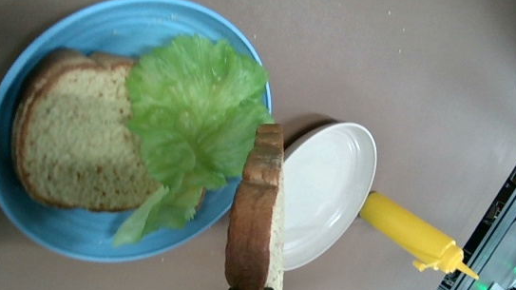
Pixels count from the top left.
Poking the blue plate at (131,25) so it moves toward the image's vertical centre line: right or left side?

left

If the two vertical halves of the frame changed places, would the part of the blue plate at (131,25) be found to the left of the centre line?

no

